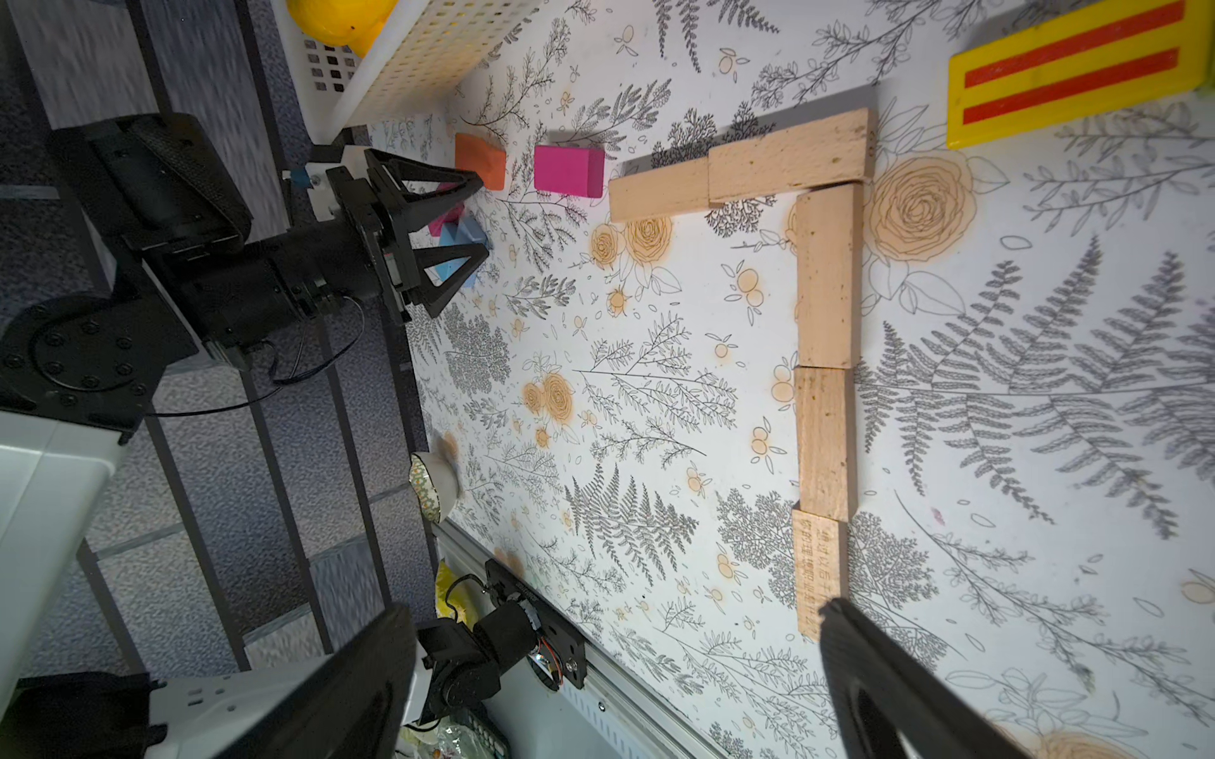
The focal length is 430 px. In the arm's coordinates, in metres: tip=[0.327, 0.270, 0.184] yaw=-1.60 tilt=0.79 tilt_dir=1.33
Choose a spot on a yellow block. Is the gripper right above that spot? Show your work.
Yellow block: at (1065, 71)
Where the gripper would land: (860, 414)
Error right in the image ≈ 0.042 m
Error up in the image ≈ 0.124 m
Image right, in the arm's axes = (cos(yaw), sin(yaw)) = (cos(-1.60), sin(-1.60)) = (-0.029, -1.000)
Image up, in the arm's axes = (-sin(yaw), cos(yaw)) = (1.000, -0.029)
Move = error right × image right + error up × image up = 0.042 × (-0.029, -1.000) + 0.124 × (1.000, -0.029) = (0.123, -0.046) m
Goal = tip + move = (0.327, 0.270) + (0.123, -0.046) = (0.450, 0.224) m
Distance to move = √(0.123² + (-0.046)²) = 0.131 m
Lined up (within 0.02 m)? 0.131 ≥ 0.02, so no
